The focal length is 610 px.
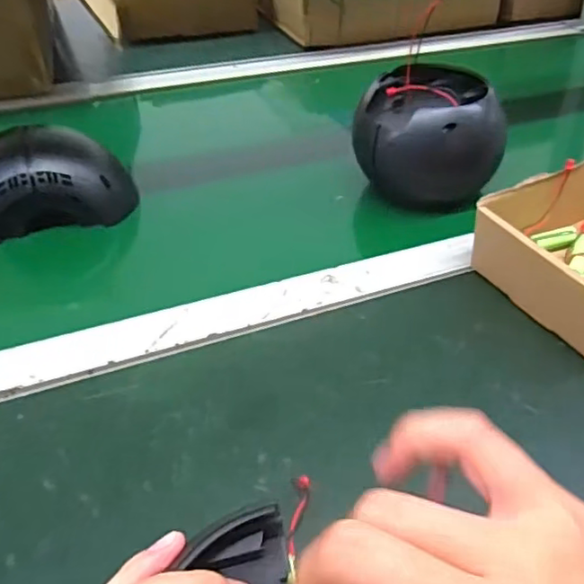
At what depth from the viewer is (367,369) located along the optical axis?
0.380 m

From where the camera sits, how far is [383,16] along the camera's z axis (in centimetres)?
83.5

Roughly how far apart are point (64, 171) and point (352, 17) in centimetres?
48.4

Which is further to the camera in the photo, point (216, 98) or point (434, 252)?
point (216, 98)

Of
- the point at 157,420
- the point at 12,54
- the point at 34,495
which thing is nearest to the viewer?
the point at 34,495

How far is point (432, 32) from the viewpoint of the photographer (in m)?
0.877

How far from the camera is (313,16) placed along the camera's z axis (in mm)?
812

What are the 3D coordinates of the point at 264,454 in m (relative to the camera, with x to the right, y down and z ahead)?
(-0.014, 0.093, 0.342)

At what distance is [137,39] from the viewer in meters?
0.903

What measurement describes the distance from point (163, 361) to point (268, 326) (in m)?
0.071

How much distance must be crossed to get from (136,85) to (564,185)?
53.3 centimetres

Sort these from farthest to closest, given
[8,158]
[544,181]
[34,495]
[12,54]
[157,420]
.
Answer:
[12,54] → [8,158] → [544,181] → [157,420] → [34,495]

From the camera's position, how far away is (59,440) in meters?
0.363

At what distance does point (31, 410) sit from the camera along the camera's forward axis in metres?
0.386

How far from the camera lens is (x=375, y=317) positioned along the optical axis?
0.422m

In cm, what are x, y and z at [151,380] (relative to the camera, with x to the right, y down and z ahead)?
(-8.5, 5.8, 39.6)

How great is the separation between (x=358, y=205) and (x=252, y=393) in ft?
0.822

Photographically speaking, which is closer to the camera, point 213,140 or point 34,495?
point 34,495

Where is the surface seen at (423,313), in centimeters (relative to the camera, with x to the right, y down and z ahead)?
(9.6, 1.6, 42.5)

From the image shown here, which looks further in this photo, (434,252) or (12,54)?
(12,54)

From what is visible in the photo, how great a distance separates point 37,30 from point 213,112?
0.254 meters

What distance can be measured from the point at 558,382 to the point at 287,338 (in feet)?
0.585

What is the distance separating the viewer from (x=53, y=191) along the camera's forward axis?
0.513 meters
